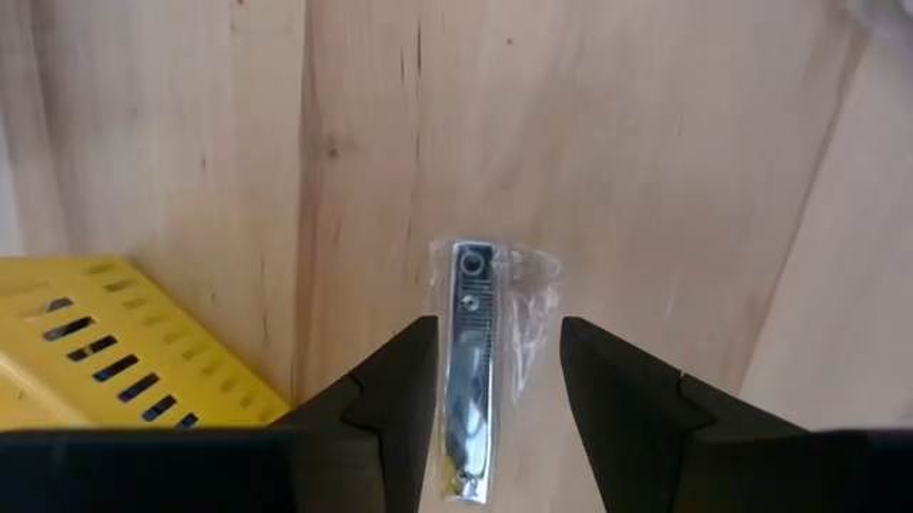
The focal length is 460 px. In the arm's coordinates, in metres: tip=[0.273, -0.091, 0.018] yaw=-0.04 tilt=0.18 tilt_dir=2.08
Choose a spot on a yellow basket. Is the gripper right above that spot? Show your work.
Yellow basket: at (111, 362)
Where the gripper would land: (503, 309)
Gap right in the image ≈ -0.094 m
Gap up in the image ≈ -0.005 m
Image right, in the arm's axes = (cos(yaw), sin(yaw)) = (cos(-0.04), sin(-0.04)) = (0.999, -0.040)
Image up, in the arm's axes = (-sin(yaw), cos(yaw)) = (0.040, 0.999)
Move = gap right × image right + gap up × image up = -0.094 × (0.999, -0.040) + (-0.005) × (0.040, 0.999) = (-0.094, -0.001) m
New position = tip + move = (0.273, -0.091) + (-0.094, -0.001) = (0.179, -0.092) m
Distance to move = √((-0.094)² + (-0.001)²) = 0.094 m
Lined up (within 0.02 m)? 0.094 ≥ 0.02, so no
